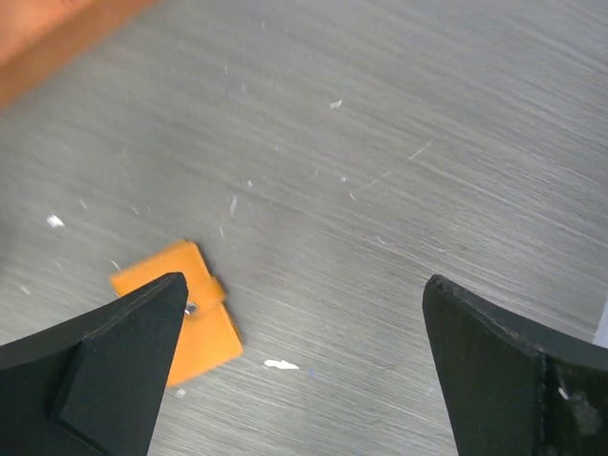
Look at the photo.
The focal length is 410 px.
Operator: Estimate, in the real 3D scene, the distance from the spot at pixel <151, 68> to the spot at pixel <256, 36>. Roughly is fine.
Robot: The distance is about 4 inches.
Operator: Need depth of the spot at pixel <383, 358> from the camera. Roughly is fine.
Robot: Its depth is about 15 inches.
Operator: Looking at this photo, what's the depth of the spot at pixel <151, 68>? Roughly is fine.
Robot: The spot at pixel <151, 68> sits about 15 inches away.
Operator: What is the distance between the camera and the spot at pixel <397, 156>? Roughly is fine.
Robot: The depth is 16 inches.
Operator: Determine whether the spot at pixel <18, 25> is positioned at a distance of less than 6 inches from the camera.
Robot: No.
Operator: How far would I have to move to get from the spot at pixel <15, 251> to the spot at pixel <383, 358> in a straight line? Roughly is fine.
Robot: About 13 inches apart.
